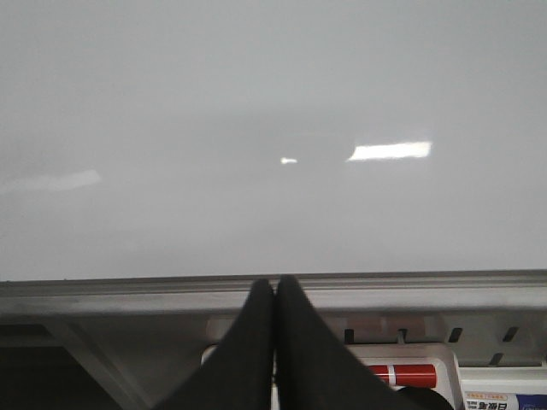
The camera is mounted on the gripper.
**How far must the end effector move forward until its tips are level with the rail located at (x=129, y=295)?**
9.6 cm

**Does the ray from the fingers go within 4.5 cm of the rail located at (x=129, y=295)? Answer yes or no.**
no

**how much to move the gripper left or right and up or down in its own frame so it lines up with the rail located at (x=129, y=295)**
left: 7.9 cm, down: 5.9 cm

